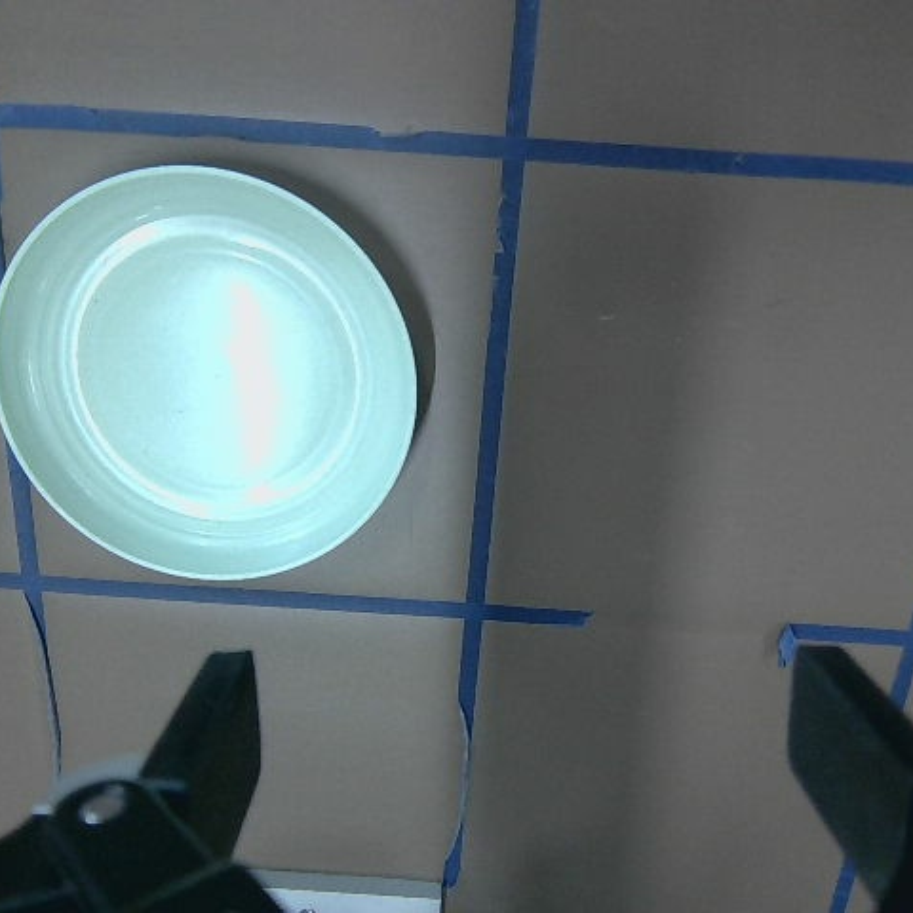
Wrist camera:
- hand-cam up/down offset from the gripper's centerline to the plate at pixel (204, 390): Up by 1.3 cm.
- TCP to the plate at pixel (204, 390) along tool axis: 27.3 cm.
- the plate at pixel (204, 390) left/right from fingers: Left by 13.9 cm.
